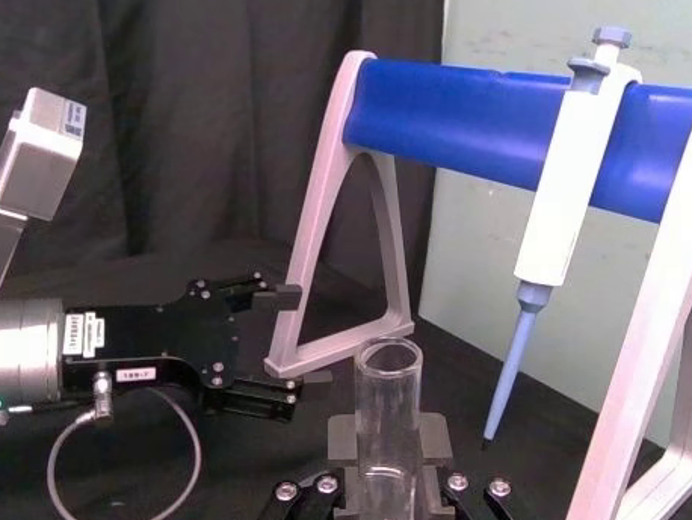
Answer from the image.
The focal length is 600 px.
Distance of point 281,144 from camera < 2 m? Yes.
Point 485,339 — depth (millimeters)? 1004 mm.
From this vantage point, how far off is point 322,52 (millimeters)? 831 mm.
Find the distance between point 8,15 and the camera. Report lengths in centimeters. 60.7 cm.
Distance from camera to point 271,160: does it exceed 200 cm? No.
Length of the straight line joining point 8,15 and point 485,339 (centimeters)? 80.8 cm.
